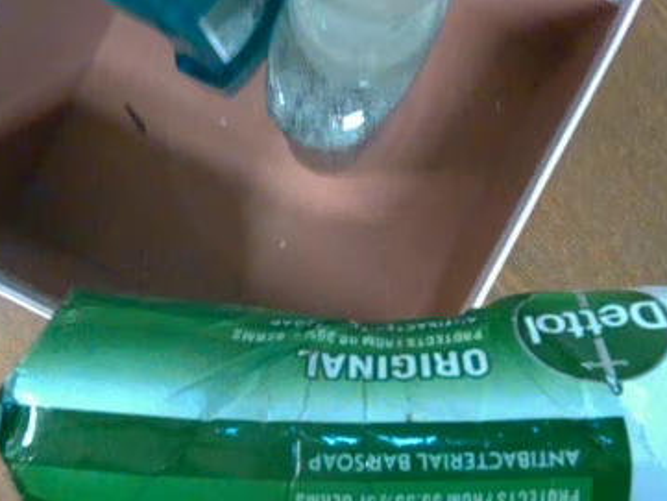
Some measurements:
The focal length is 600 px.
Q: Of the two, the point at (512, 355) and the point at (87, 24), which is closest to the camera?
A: the point at (512, 355)
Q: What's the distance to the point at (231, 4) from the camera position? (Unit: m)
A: approx. 0.190m
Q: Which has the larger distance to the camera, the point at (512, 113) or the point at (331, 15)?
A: the point at (512, 113)
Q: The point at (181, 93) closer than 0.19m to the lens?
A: no
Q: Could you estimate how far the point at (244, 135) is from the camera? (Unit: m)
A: approx. 0.293m
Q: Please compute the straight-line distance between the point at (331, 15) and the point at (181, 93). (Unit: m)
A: approx. 0.144m
